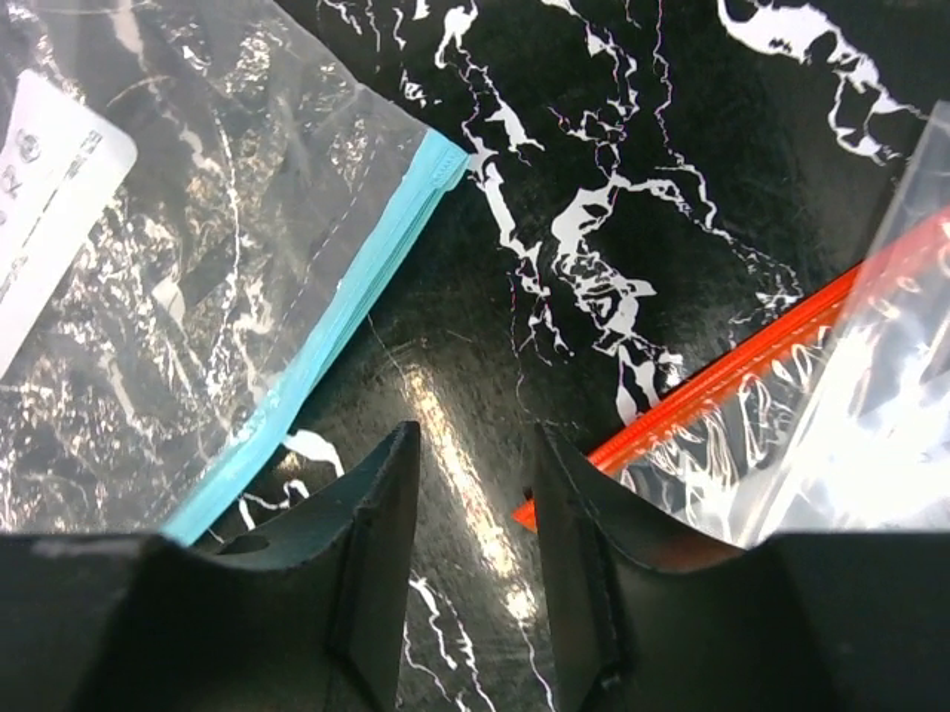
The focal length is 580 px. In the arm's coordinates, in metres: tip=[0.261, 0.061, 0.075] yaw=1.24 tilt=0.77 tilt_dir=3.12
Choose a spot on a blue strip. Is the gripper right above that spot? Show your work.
Blue strip: pixel (440, 162)
Where the gripper would land: (527, 389)
Offset right in the picture: about -0.021 m
Offset up in the picture: about 0.075 m
Picture right, in the arm's axes = (cos(yaw), sin(yaw)) = (cos(1.24), sin(1.24)) = (0.325, 0.946)
Picture up, in the arm's axes = (-sin(yaw), cos(yaw)) = (-0.946, 0.325)
Move = offset right * picture right + offset up * picture up = -0.021 * (0.325, 0.946) + 0.075 * (-0.946, 0.325) = (-0.078, 0.005) m
New position = tip + move = (0.261, 0.061) + (-0.078, 0.005) = (0.183, 0.066) m
Length of the move = sqrt((-0.078)^2 + 0.005^2) = 0.078 m
Lined up (within 0.02 m)? 0.078 >= 0.02, so no
